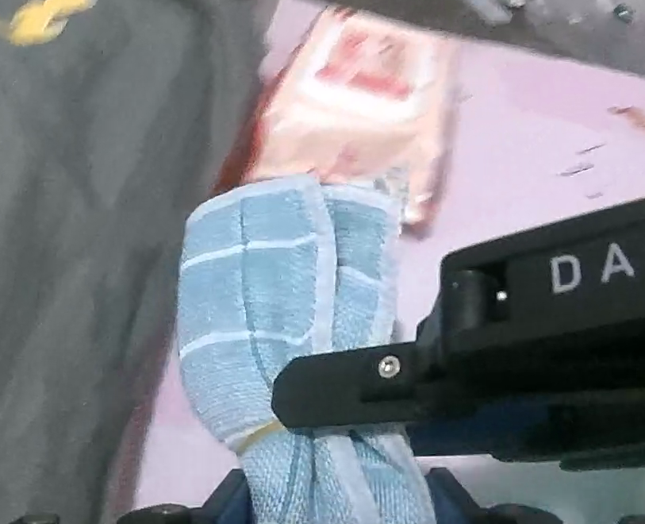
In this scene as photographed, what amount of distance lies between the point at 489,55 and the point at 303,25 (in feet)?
0.574

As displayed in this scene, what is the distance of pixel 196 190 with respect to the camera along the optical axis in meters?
0.310

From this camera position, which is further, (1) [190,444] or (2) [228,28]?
(2) [228,28]

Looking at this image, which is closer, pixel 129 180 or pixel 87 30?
pixel 129 180

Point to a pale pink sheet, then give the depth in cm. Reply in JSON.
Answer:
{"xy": [557, 144], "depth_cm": 44.1}

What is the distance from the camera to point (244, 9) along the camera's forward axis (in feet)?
1.248

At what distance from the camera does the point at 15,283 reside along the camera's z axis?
212 mm

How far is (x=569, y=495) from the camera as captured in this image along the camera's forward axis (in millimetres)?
247

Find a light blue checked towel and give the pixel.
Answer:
(285, 310)

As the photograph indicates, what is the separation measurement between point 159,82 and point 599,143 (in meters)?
0.349

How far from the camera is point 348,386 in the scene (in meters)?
0.122

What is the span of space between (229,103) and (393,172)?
0.348ft

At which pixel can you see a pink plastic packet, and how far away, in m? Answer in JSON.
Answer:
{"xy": [366, 97], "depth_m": 0.349}

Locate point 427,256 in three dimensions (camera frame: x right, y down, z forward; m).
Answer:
(0.061, -0.004, 0.346)

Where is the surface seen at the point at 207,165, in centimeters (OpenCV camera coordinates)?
(-6.4, -5.5, 32.5)

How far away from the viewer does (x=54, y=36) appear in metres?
0.312

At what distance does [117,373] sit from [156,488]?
5.4 centimetres

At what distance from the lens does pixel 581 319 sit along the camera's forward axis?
74mm

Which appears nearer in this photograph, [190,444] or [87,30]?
[190,444]

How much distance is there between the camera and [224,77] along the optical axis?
1.145 ft
